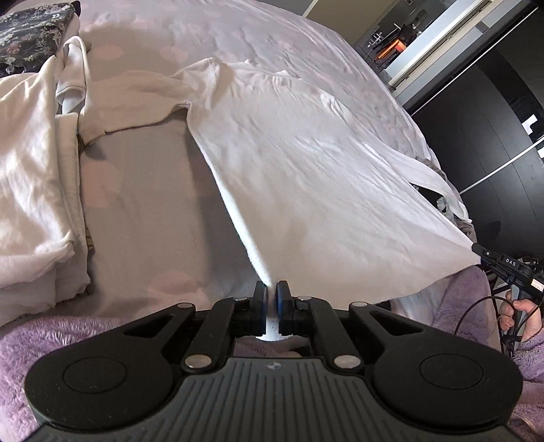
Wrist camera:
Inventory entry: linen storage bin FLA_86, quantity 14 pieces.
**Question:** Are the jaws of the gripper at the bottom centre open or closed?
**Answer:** The jaws are closed, pinching the pale cloth.

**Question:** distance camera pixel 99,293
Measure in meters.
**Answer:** 0.228

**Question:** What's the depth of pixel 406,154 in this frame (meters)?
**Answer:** 0.751

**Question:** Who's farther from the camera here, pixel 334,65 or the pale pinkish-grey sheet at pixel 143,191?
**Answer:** pixel 334,65

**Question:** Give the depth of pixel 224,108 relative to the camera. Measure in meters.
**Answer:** 0.405

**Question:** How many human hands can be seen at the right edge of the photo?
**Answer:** One hand can be seen at the right edge.

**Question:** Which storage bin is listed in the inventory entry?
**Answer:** The storage bin listed is FLA_86.

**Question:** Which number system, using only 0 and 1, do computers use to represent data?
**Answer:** Binary

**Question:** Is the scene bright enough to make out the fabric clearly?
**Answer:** Yes, the scene is well lit and the fabric is easy to make out.

